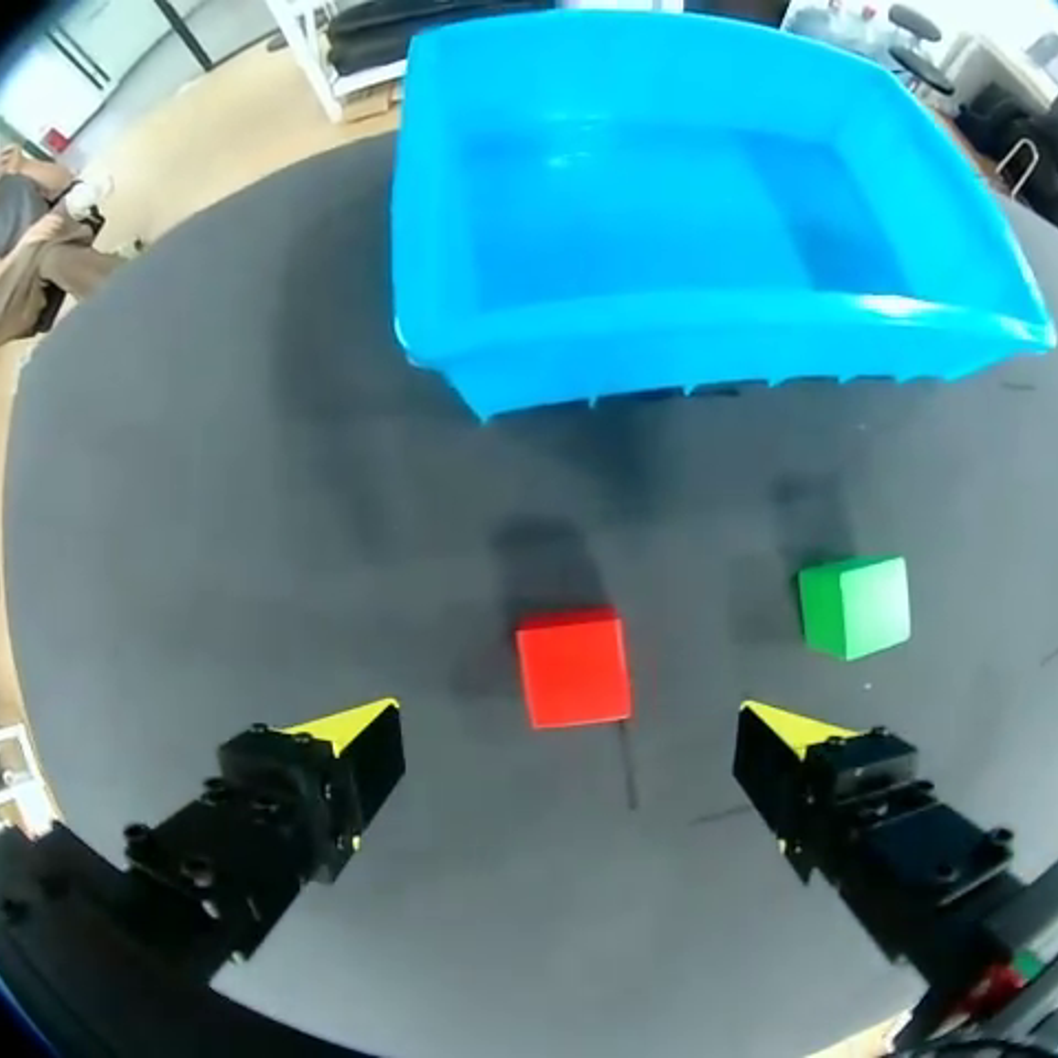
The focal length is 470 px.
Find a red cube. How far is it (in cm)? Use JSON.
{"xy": [574, 668], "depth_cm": 12.6}
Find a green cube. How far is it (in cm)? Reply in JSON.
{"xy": [854, 607], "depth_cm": 12.4}
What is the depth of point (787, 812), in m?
0.067
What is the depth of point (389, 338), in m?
0.156
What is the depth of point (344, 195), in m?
0.160
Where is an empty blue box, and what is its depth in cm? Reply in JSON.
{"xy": [505, 331], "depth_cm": 8.5}
